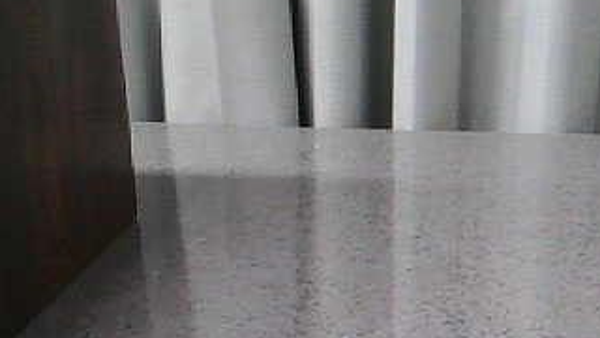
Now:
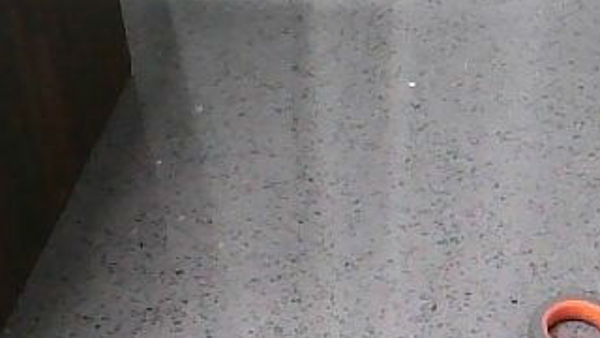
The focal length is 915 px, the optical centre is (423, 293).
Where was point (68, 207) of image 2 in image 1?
[56, 300]
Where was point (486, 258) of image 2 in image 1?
[495, 333]
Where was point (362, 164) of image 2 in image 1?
[364, 273]
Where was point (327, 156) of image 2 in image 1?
[327, 268]
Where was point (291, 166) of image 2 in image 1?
[291, 274]
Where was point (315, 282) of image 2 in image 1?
out of view
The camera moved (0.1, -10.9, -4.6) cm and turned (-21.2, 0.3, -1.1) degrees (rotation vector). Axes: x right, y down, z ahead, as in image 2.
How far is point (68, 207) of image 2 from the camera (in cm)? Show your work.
Same point in image 1: (56, 300)
Lens distortion: small
With the camera's turn undone = (56, 300) rotated by (21.2, -0.3, 1.1) degrees = (27, -62)
Shift in y = -62 - 207 = -269 px
Pixels from centre = -62 - 293 = -355 px
Depth = (focal length × move down - pixels from centre × move ahead) / shift = (915 × (-10.9) - (-355) × (-4.6)) / (-269) = (-9973.5 - 1633) / (-269) = -11606.5 / (-269) = 43.1 cm
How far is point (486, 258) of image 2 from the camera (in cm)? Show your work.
Same point in image 1: (495, 333)
Lens distortion: small
With the camera's turn undone = (495, 333) rotated by (21.2, -0.3, 1.1) degrees = (496, -15)
Shift in y = -15 - 258 = -273 px
Pixels from centre = -15 - 293 = -308 px
Depth = (focal length × move down - pixels from centre × move ahead) / shift = (915 × (-10.9) - (-308) × (-4.6)) / (-273) = (-9973.5 - 1416.8) / (-273) = -11390.3 / (-273) = 41.7 cm
